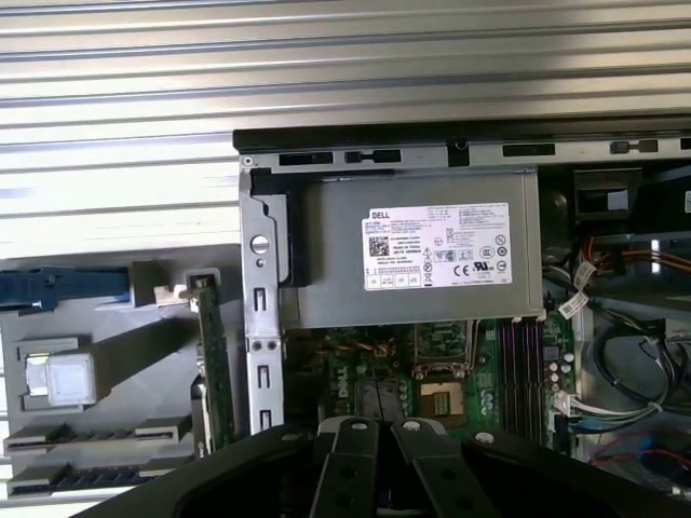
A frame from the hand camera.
What is the depth value of the surface at (656,226)?
A. 26.5 centimeters
B. 58.3 centimeters
C. 12.0 centimeters
D. 5.5 centimeters
A. 26.5 centimeters

distance from camera to the surface at (38,232)?
A. 21.5 centimeters
B. 37.6 centimeters
B. 37.6 centimeters

Need depth of the surface at (254,295) from the camera.
A. 10.6 centimeters
B. 2.7 centimeters
C. 5.4 centimeters
D. 20.7 centimeters
D. 20.7 centimeters

